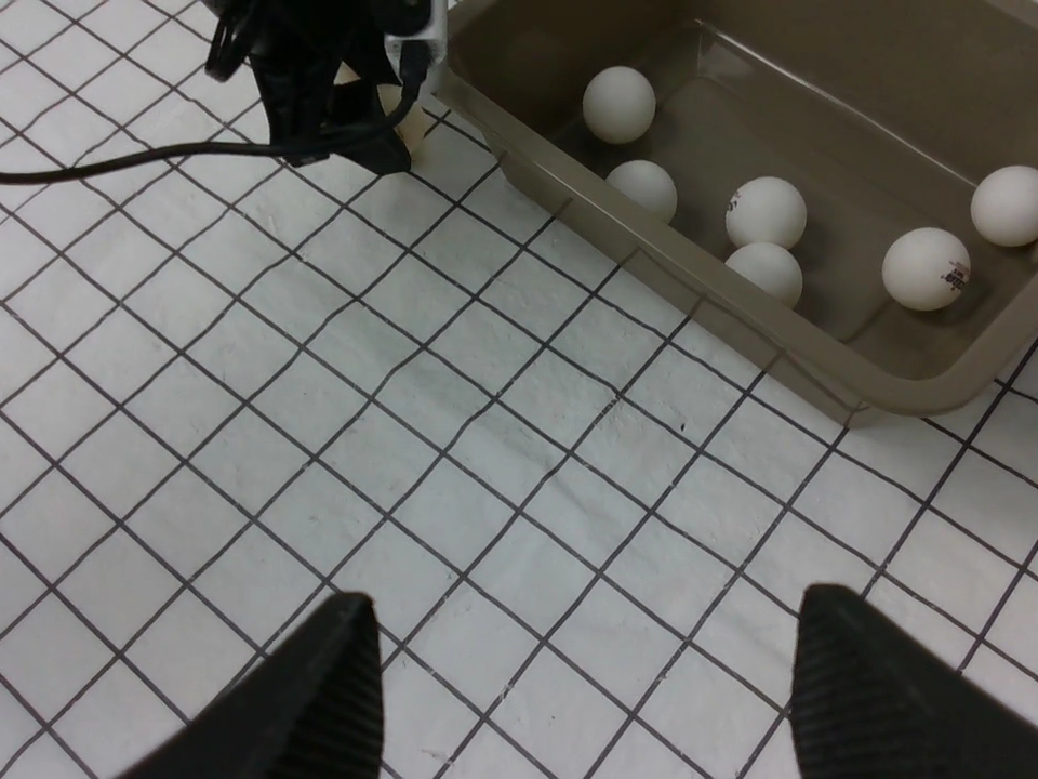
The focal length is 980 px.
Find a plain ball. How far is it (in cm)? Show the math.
Location: (764, 218)
Edges: (728, 209), (806, 214)
Span in the image = sqrt((806 - 728)^2 + (214 - 209)^2) = 78 px
True span: about 4.0 cm
Depth = focal length * true span / span in the image = 980 * 4.0 / 78 = 50.3 cm
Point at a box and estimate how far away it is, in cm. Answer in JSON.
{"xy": [875, 101], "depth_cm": 54.7}
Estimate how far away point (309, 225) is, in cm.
53.3
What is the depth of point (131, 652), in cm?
43.1
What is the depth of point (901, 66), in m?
0.523
